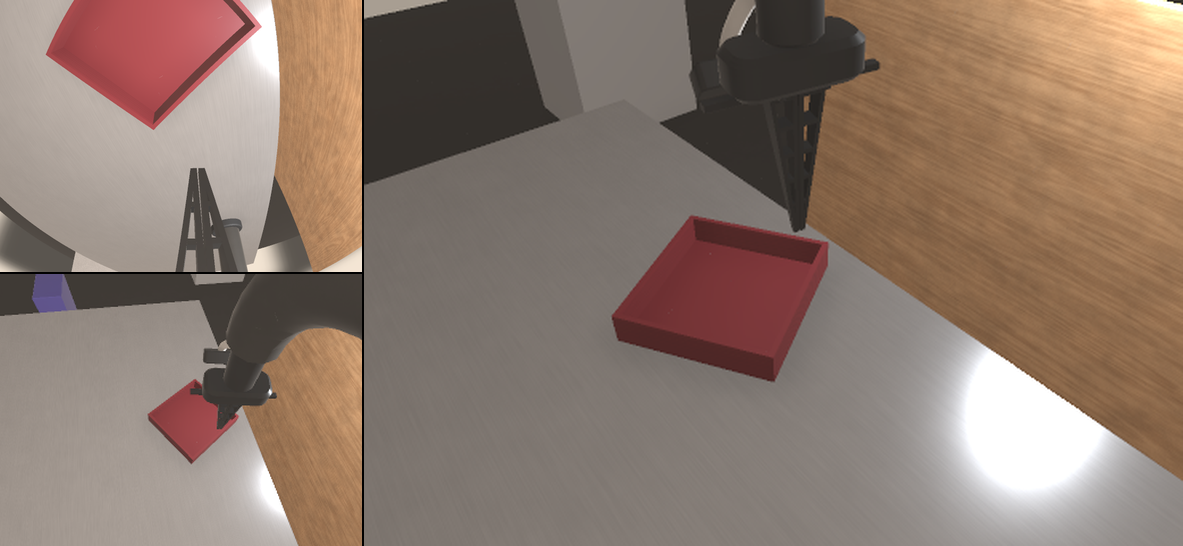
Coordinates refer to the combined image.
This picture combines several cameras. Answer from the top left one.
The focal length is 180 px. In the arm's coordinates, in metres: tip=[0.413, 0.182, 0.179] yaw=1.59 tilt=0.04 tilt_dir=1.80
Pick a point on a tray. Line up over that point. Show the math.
Tray: pixel (149, 48)
Spot straight below the gripper: (185, 90)
Gap right in the picture: about -0.041 m
Gap up in the picture: about 0.057 m
Picture right, in the arm's axes = (cos(yaw), sin(yaw)) = (cos(1.59), sin(1.59)) = (-0.019, 1.000)
Picture up, in the arm's axes = (-sin(yaw), cos(yaw)) = (-1.000, -0.019)
Move = gap right * picture right + gap up * picture up = -0.041 * (-0.019, 1.000) + 0.057 * (-1.000, -0.019) = (-0.056, -0.042) m
Goal = tip + move = (0.413, 0.182) + (-0.056, -0.042) = (0.357, 0.140) m
Distance to move = sqrt((-0.056)^2 + (-0.042)^2) = 0.070 m
Lined up before the move (within 0.02 m)? 0.070 >= 0.02, so no
